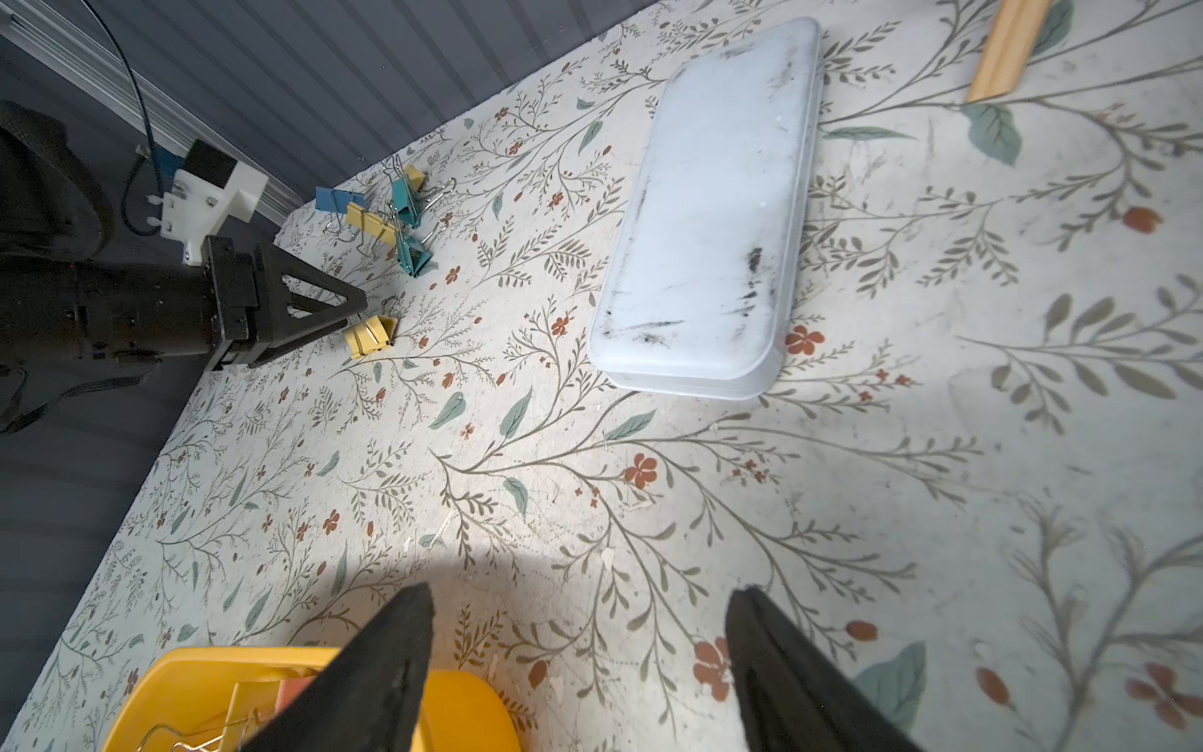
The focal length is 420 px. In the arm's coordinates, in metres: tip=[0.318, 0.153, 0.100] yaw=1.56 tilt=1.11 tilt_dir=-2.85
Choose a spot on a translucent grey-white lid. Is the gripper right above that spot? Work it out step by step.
Translucent grey-white lid: at (710, 215)
Going straight down, the gripper lands at: (703, 628)
Error right in the image ≈ 0.037 m
Error up in the image ≈ 0.156 m
Image right, in the arm's axes = (cos(yaw), sin(yaw)) = (cos(1.56), sin(1.56)) = (0.011, 1.000)
Image up, in the arm's axes = (-sin(yaw), cos(yaw)) = (-1.000, 0.011)
Move = error right * image right + error up * image up = 0.037 * (0.011, 1.000) + 0.156 * (-1.000, 0.011) = (-0.156, 0.039) m
Target = tip + move = (0.318, 0.153) + (-0.156, 0.039) = (0.162, 0.192) m
Distance to move = sqrt((-0.156)^2 + 0.039^2) = 0.161 m
Lined up (within 0.02 m)? 0.161 >= 0.02, so no
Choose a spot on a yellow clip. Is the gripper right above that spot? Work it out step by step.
Yellow clip: at (371, 336)
Going straight down, the gripper lands at: (703, 628)
Error right in the image ≈ -0.258 m
Error up in the image ≈ 0.208 m
Image right, in the arm's axes = (cos(yaw), sin(yaw)) = (cos(1.56), sin(1.56)) = (0.011, 1.000)
Image up, in the arm's axes = (-sin(yaw), cos(yaw)) = (-1.000, 0.011)
Move = error right * image right + error up * image up = -0.258 * (0.011, 1.000) + 0.208 * (-1.000, 0.011) = (-0.211, -0.256) m
Target = tip + move = (0.318, 0.153) + (-0.211, -0.256) = (0.107, -0.103) m
Distance to move = sqrt((-0.211)^2 + (-0.256)^2) = 0.332 m
Lined up (within 0.02 m)? 0.332 >= 0.02, so no
